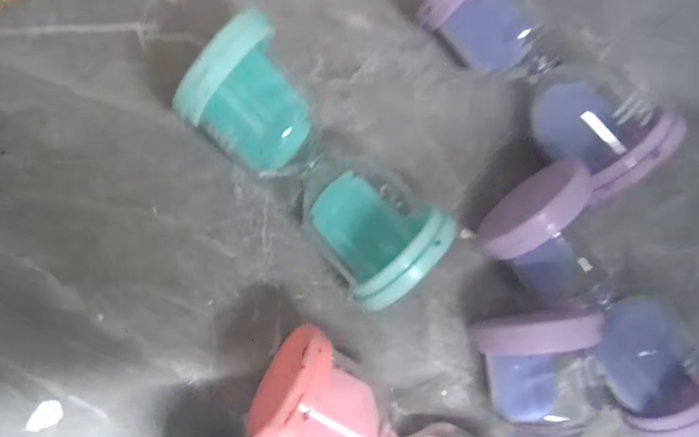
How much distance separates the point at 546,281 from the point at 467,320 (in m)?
0.034

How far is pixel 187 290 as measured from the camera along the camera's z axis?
0.675 ft

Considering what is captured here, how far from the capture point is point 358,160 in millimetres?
235

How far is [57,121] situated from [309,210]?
9.8cm

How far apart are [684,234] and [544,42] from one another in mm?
101

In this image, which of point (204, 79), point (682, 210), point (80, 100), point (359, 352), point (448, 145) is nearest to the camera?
point (204, 79)

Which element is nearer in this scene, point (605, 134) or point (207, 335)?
point (207, 335)

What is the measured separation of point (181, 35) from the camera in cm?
21.8

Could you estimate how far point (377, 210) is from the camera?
20.4 centimetres

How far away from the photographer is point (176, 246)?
0.207m

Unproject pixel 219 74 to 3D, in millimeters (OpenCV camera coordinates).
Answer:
(-43, -43, 182)

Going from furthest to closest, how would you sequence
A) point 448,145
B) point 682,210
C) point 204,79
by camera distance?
point 682,210 > point 448,145 > point 204,79

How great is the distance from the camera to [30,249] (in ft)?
0.620

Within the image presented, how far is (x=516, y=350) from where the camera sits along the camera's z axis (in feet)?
0.699

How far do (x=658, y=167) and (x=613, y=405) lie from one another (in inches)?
3.96

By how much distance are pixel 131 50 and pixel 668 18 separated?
0.780 ft

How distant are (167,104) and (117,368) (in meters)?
0.095

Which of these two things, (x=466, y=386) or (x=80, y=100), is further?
(x=466, y=386)

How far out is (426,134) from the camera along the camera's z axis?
0.247 m

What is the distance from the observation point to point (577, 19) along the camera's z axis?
276 mm

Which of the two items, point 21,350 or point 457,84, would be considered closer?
point 21,350

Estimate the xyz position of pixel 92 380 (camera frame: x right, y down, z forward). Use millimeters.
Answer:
(-94, 55, 190)

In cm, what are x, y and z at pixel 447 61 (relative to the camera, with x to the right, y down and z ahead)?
(3.8, -6.0, 25.4)
